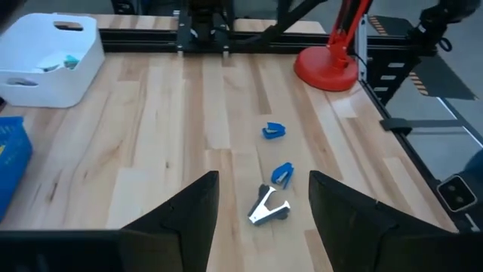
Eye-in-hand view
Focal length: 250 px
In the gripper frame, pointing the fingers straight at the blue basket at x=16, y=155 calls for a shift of 32.3 cm to the left and 8.0 cm down.
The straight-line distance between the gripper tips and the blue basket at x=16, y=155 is 39.2 cm.
